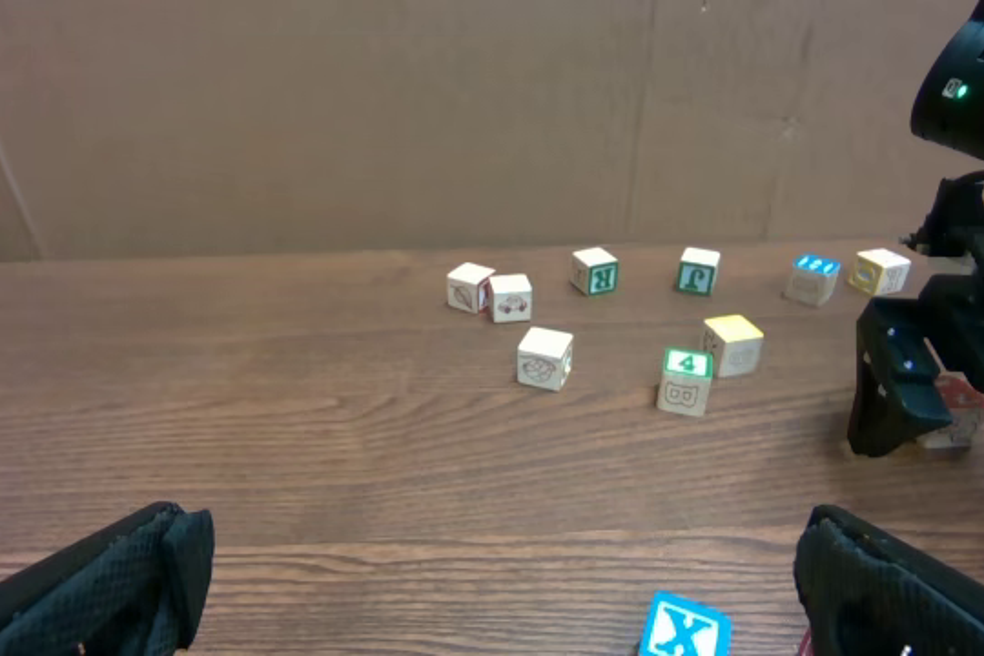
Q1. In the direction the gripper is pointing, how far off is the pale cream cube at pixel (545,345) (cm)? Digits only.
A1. 28.0

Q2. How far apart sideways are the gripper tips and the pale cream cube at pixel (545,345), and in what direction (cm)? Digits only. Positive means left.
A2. -4.3

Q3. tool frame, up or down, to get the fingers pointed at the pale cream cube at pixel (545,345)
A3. down

